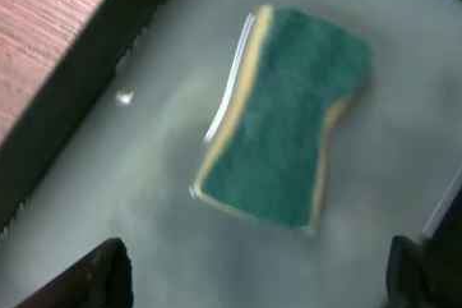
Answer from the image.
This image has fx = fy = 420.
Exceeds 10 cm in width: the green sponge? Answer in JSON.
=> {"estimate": false}
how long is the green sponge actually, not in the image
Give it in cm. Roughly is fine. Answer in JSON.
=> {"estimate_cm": 9}
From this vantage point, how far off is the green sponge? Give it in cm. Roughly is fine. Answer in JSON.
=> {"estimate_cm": 17}
